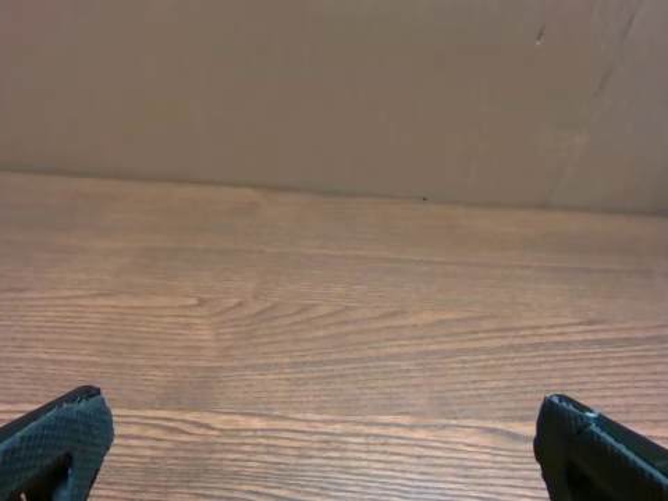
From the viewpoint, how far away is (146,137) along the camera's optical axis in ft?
1.88

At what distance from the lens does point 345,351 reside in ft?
1.17

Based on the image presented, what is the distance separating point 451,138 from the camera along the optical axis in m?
0.59

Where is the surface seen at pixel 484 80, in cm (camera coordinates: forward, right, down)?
(54.2, 18.0, -20.4)

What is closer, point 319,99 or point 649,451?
point 649,451

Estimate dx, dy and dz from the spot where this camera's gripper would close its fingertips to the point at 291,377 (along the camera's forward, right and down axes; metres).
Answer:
(0.232, -0.028, 0.058)

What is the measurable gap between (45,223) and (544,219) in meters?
0.61

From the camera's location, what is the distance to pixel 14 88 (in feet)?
1.75

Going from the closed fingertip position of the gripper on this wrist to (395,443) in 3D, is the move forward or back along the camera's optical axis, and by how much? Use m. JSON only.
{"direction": "forward", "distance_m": 0.192}

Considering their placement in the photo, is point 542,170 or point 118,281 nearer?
point 118,281

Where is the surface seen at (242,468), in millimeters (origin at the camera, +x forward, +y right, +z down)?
(261, -53, 127)

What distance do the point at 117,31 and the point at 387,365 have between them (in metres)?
0.46

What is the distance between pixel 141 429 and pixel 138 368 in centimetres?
5.4

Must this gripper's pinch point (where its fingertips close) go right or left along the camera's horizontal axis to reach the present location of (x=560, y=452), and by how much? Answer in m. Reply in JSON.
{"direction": "right", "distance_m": 0.047}

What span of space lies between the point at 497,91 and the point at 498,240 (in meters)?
0.18

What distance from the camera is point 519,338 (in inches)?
15.40

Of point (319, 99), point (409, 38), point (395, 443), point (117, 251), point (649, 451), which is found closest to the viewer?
point (649, 451)

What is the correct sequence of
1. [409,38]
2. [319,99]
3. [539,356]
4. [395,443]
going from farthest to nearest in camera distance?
1. [319,99]
2. [409,38]
3. [539,356]
4. [395,443]

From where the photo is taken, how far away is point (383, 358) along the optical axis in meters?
0.35

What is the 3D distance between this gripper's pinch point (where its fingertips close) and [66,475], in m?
0.05

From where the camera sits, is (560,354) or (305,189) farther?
(305,189)

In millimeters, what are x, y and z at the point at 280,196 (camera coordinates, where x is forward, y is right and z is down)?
(602, -71, -71)

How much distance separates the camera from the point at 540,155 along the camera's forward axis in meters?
0.60

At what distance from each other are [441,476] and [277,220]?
0.35 m

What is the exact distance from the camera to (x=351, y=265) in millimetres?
470

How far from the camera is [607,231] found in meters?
0.60

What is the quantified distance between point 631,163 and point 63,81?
0.74 meters
